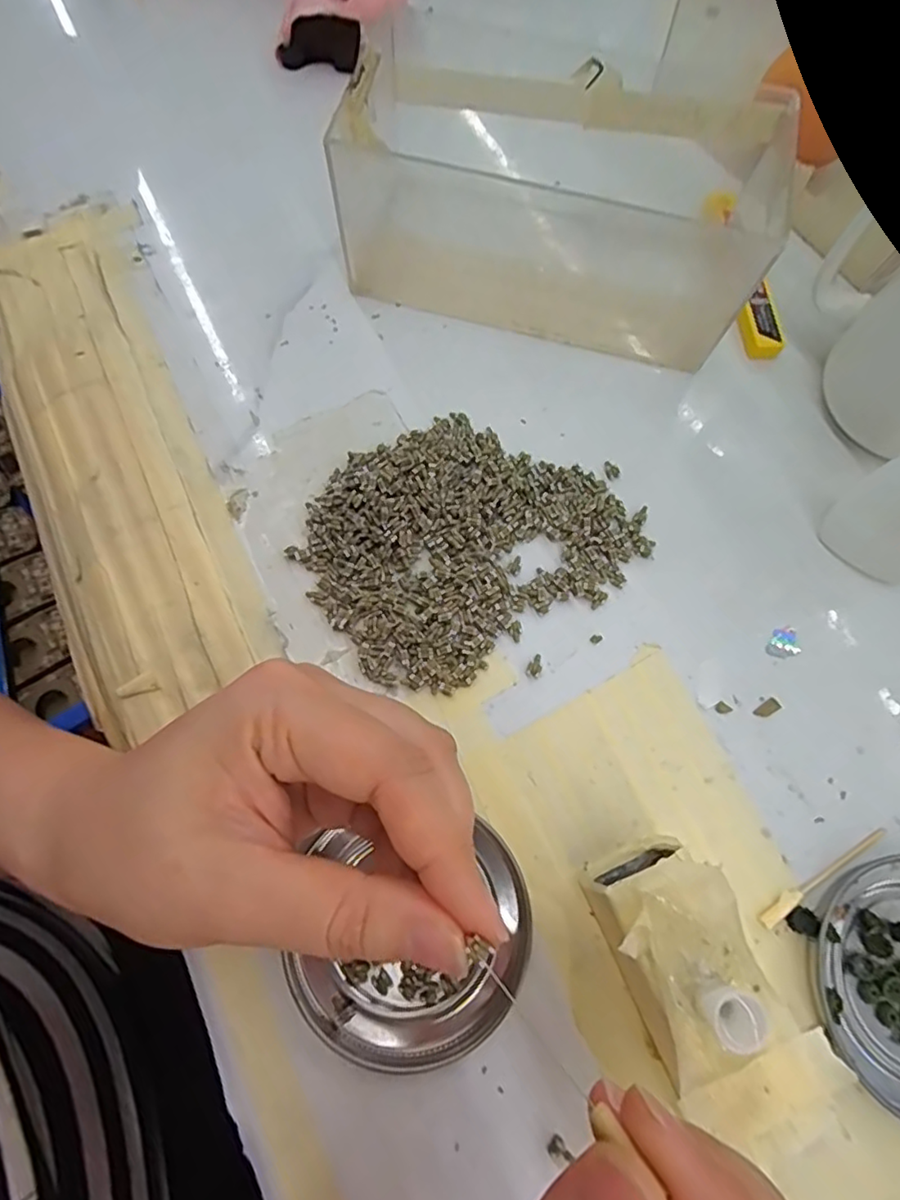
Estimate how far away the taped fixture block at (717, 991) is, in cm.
18.2
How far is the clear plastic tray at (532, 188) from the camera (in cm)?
27.6
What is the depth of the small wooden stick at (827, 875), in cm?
21.4
